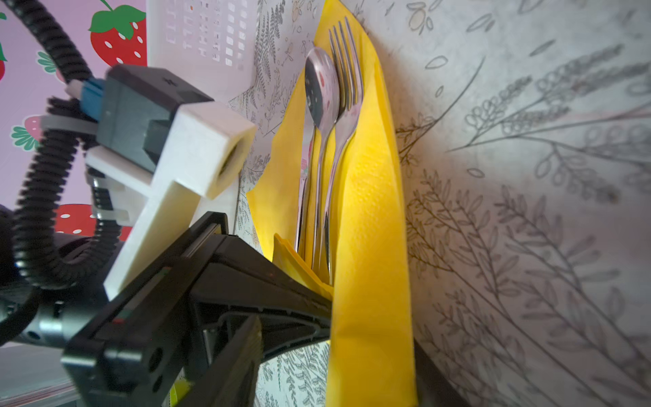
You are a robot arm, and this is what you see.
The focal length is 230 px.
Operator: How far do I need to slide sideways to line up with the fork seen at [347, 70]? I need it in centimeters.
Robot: right by 1.6
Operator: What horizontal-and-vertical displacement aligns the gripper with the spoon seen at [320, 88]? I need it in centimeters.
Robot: right by 0.1, up by 8.1
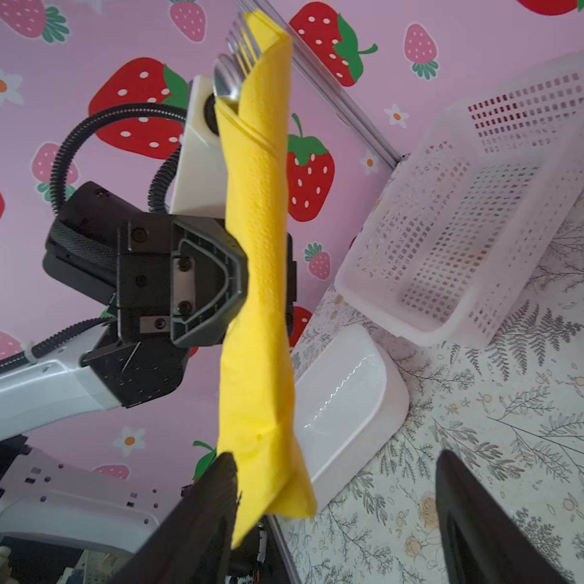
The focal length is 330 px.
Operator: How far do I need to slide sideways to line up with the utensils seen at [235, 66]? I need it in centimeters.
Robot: left by 3.8
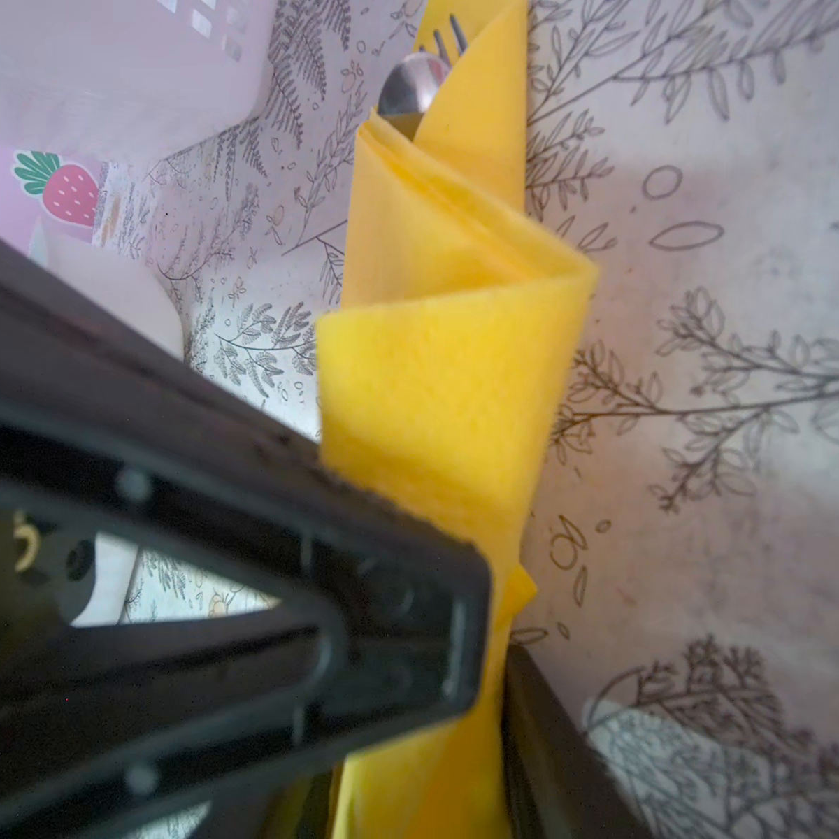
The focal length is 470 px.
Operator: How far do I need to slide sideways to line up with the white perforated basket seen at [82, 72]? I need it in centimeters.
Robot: left by 12.0
